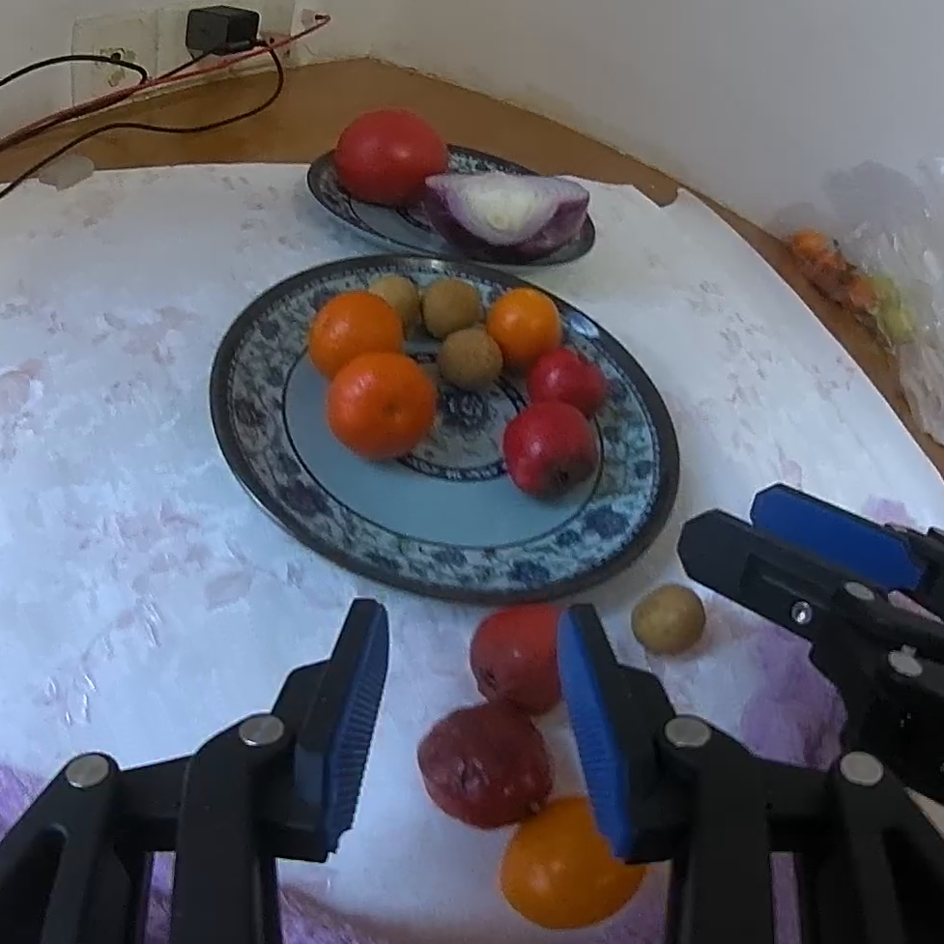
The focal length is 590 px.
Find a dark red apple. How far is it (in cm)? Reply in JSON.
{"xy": [550, 441], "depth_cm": 18.8}
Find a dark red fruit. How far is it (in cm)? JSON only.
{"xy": [485, 763], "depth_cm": 12.1}
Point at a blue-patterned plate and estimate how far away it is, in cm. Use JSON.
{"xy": [443, 524], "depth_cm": 19.0}
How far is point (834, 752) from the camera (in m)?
0.147
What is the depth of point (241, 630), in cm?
15.4
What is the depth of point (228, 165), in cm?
34.2
